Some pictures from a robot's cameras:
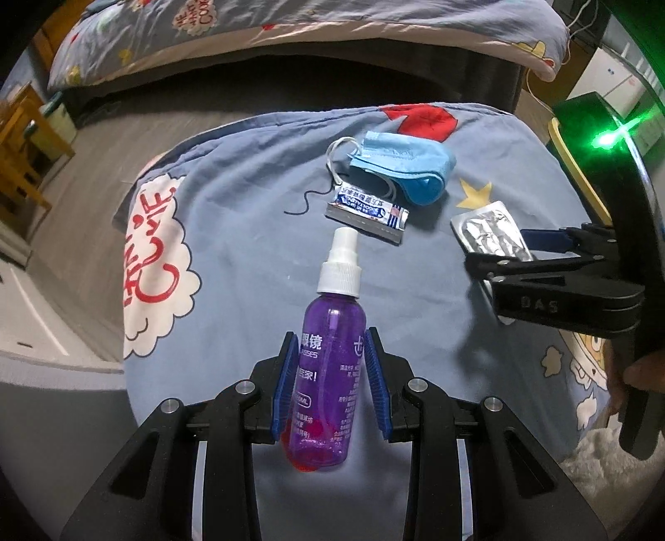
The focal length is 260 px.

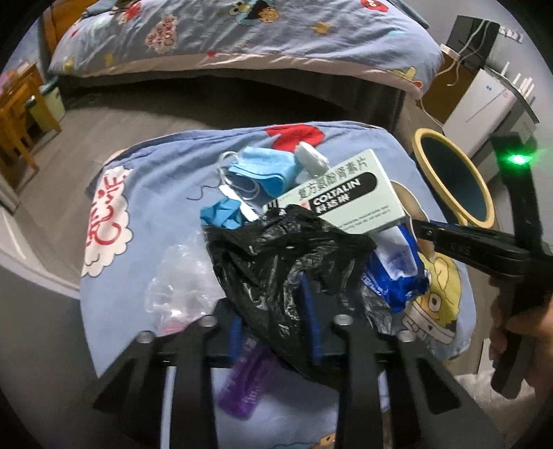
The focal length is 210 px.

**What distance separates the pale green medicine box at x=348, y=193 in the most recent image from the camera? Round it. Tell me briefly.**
I'd estimate 17 centimetres.

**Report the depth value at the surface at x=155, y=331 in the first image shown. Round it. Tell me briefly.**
Somewhere near 14 centimetres.

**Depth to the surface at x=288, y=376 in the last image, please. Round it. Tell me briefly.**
Around 16 centimetres.

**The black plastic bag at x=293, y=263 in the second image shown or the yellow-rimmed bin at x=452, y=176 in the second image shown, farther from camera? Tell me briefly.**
Probably the yellow-rimmed bin.

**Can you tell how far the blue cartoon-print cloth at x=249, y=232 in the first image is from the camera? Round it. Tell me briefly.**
17 centimetres from the camera.

